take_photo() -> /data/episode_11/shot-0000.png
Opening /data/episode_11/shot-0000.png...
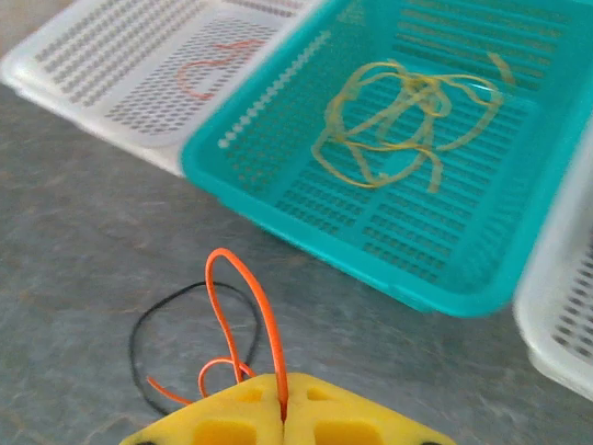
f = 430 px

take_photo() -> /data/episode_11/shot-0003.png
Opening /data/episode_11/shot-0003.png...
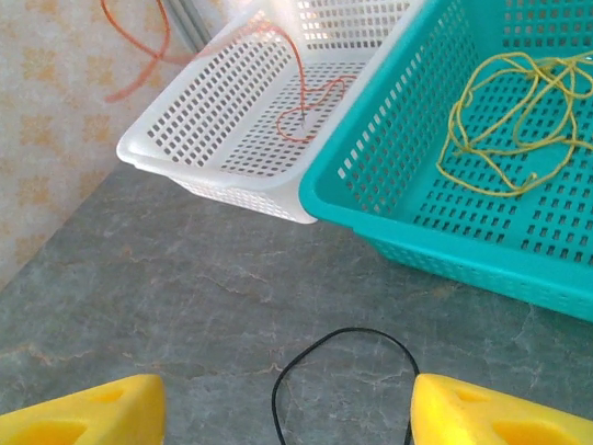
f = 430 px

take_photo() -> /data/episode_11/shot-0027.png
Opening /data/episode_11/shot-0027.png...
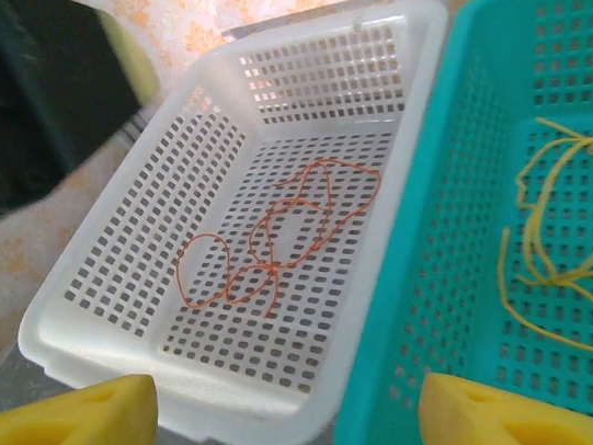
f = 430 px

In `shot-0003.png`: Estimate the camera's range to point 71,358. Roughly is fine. That's 447 millimetres.
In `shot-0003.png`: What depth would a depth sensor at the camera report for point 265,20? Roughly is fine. Roughly 596 millimetres.
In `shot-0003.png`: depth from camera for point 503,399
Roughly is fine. Around 76 millimetres.
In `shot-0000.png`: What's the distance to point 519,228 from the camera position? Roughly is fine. Roughly 276 millimetres.
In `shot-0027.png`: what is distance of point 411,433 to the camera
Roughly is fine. I'd estimate 201 millimetres.
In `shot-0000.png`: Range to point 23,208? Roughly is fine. The depth is 471 millimetres.
